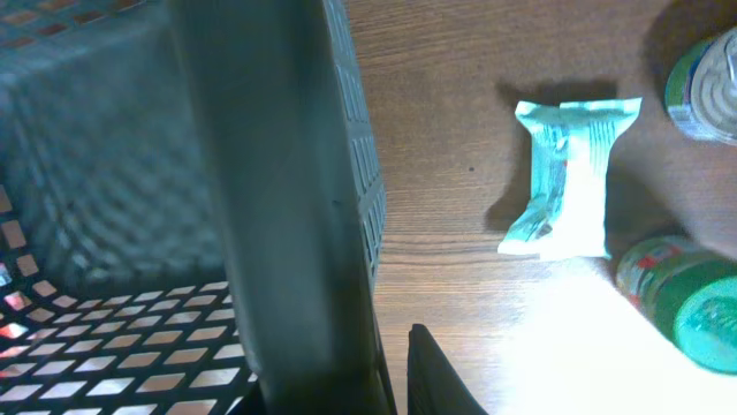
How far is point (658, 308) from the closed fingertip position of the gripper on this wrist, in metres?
0.24

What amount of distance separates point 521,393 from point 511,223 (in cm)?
16.6

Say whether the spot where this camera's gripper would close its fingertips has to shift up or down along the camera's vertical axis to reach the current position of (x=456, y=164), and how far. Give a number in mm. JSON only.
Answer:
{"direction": "up", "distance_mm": 70}

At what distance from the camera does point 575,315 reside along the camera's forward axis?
32.0cm

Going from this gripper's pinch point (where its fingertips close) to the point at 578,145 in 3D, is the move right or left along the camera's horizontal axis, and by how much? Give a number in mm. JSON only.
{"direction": "right", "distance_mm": 143}

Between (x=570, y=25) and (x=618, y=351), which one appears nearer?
(x=570, y=25)

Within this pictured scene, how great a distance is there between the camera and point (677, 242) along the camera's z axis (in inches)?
10.75

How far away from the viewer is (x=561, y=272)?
314mm

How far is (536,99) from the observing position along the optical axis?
0.29 metres

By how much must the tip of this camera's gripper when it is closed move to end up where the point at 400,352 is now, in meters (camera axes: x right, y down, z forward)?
(0.034, 0.106, 0.266)

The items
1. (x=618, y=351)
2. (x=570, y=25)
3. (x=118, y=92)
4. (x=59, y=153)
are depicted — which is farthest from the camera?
(x=59, y=153)

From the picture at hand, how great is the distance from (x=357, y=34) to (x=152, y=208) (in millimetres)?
253

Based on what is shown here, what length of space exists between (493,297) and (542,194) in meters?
0.10

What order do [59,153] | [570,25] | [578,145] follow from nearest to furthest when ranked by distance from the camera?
[578,145]
[570,25]
[59,153]

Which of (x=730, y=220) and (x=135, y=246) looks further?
(x=135, y=246)

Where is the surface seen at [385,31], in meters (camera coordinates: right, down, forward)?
(0.016, -0.139, 0.298)

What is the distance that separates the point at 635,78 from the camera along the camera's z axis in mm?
271

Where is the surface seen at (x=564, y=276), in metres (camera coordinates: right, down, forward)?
(0.169, 0.059, 0.314)

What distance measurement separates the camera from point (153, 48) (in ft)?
1.07

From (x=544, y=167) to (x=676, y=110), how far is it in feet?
0.31

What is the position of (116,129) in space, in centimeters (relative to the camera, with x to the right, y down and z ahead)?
(-23.6, -7.3, 35.3)

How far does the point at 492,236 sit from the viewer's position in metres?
0.32

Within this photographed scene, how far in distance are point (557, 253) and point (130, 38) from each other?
40.0 centimetres

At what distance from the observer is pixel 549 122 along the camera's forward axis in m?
0.26

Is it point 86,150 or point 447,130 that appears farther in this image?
point 86,150

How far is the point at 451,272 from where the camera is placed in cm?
33.3

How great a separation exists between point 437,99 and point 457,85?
0.062 ft
